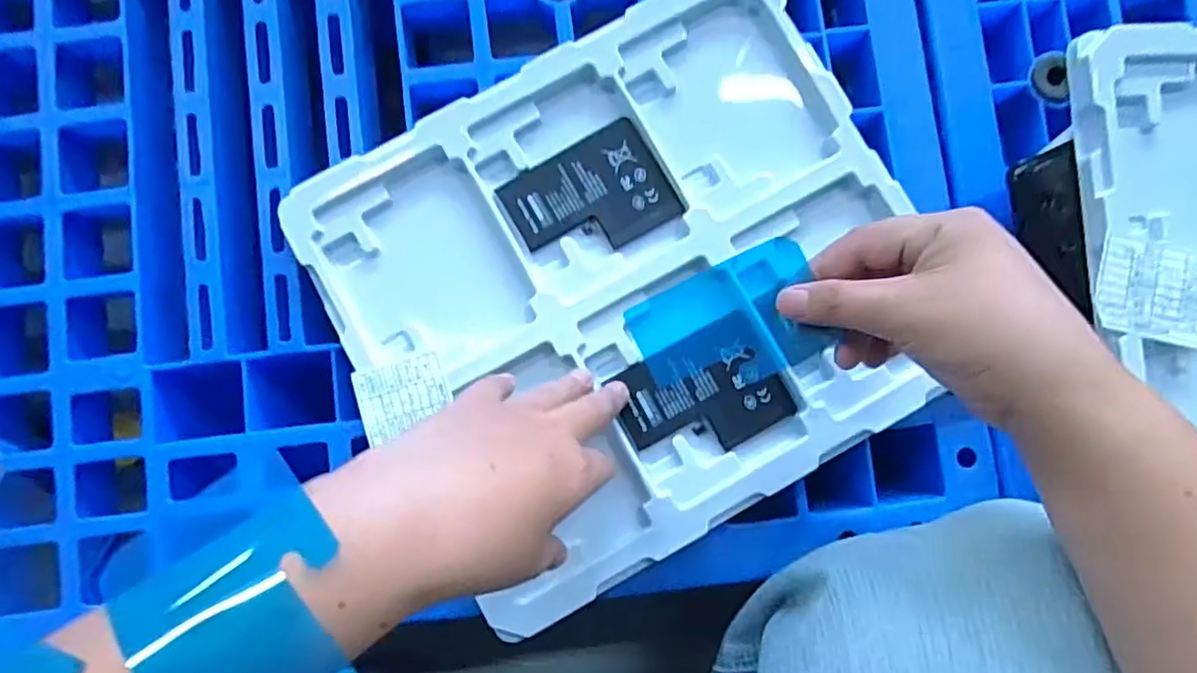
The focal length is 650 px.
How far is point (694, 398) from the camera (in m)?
0.366
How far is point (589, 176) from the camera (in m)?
0.374
